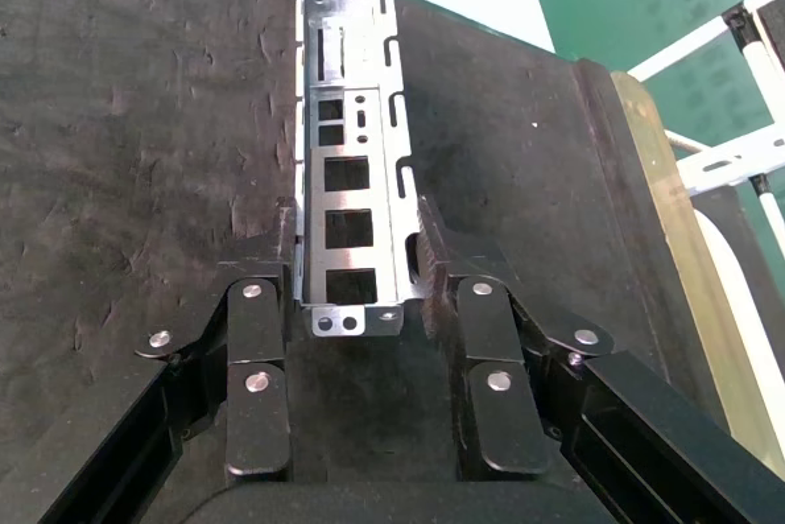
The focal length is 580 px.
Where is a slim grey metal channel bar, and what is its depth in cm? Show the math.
Pixel: (356, 197)
Edge pixels: (294, 152), (409, 152)
Apparent size = 409 - 294 = 115 px
Real size ≈ 3.4 cm
Distance from the camera = focal length * real size / apparent size = 580 * 3.4 / 115 = 17.1 cm
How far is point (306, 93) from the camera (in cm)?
18.6
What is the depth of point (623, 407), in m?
0.091
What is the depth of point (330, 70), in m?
0.194
